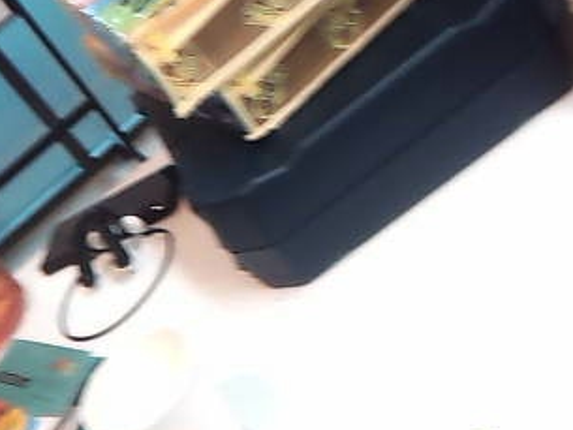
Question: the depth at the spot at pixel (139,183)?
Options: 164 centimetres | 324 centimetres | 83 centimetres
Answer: 83 centimetres

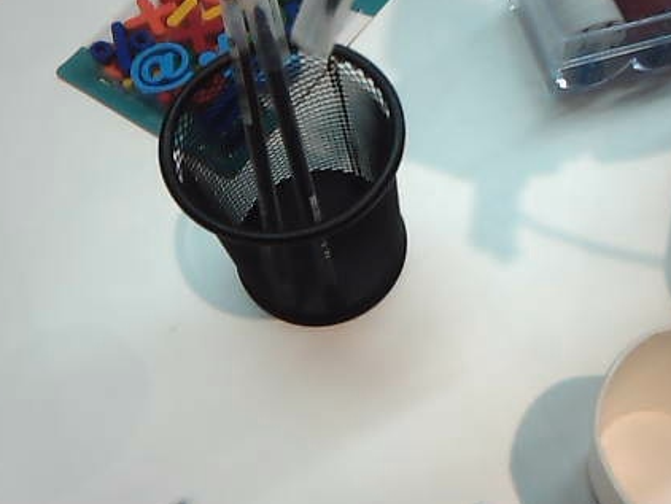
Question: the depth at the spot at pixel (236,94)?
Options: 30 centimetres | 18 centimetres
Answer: 30 centimetres

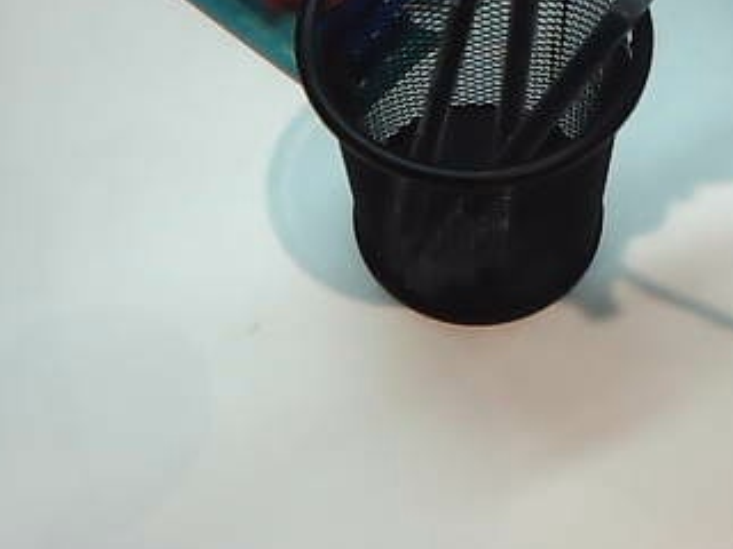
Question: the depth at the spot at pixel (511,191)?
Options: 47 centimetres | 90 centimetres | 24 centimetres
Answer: 24 centimetres

